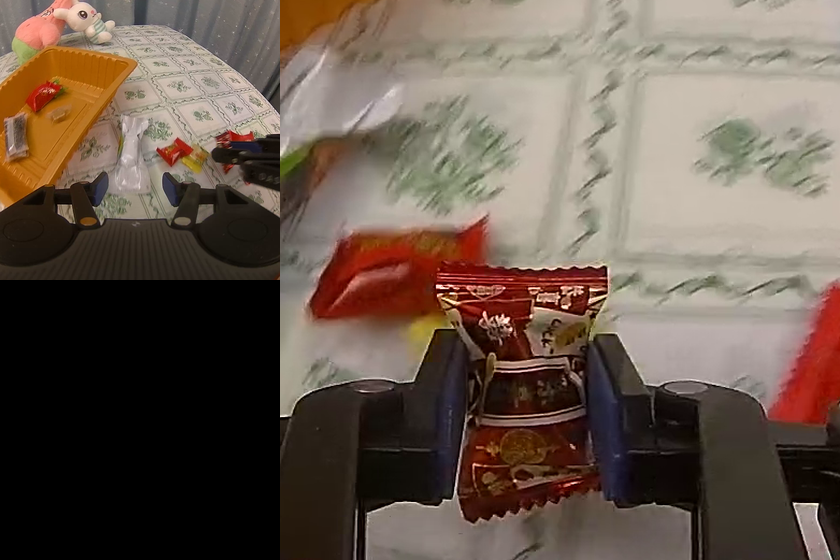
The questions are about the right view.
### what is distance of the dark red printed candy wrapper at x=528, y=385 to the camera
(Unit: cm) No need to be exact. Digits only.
14

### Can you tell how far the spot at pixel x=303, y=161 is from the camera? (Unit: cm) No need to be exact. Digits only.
24

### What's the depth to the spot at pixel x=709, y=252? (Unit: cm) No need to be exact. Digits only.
21

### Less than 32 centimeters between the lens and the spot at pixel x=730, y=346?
yes

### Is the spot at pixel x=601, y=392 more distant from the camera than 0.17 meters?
no

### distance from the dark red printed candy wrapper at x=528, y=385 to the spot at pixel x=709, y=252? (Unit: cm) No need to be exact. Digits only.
9

